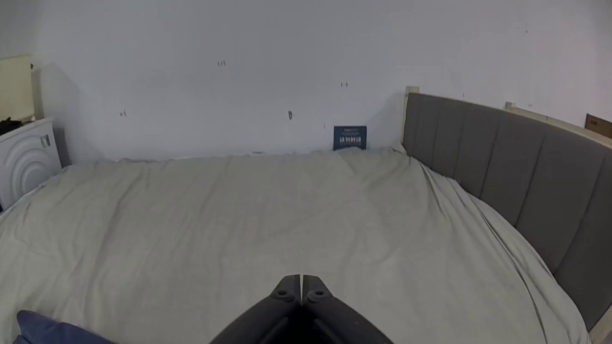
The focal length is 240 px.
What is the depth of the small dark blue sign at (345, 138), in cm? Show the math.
True size ≈ 17.4 cm
Opposite edges: (333, 138), (366, 138)
Size in the image = 366 - 333 = 33 px
Depth = focal length · true size / size in the image = 240 · 17.4 / 33 = 126.5 cm
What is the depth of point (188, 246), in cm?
48.1
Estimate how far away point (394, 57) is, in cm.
107.6
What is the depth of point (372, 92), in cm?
113.8
